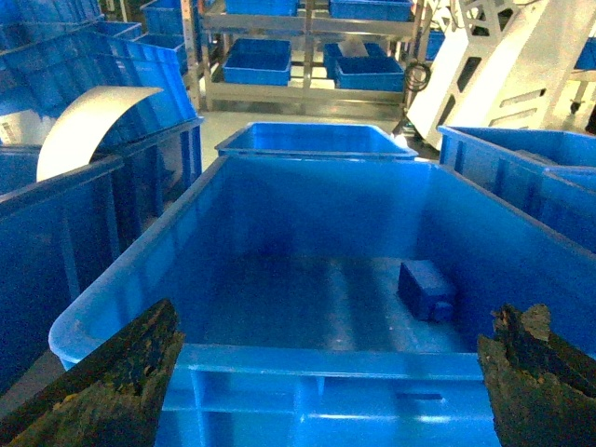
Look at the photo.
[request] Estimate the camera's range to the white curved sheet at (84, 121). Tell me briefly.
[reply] About 18.8 in.
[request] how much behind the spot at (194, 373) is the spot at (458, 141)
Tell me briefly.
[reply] Close to 26.6 in.
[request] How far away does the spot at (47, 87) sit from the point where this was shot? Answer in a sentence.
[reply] The depth is 21.0 in.
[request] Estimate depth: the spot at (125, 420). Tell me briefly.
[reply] Somewhere near 3.0 in.
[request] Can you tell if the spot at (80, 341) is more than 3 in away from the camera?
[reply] yes
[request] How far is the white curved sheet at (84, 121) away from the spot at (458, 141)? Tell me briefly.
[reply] Looks like 28.0 in.
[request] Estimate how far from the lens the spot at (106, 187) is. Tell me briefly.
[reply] Roughly 19.0 in.
